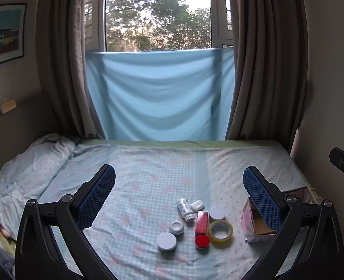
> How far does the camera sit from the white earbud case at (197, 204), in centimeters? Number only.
62.3
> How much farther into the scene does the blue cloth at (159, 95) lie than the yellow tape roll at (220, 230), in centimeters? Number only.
62.6
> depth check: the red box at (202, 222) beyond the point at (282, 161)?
no
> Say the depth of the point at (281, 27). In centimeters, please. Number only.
58.1
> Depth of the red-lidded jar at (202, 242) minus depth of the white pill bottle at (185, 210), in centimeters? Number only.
-12.4
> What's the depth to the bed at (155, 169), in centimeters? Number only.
84.9
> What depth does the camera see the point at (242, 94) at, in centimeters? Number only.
87.1
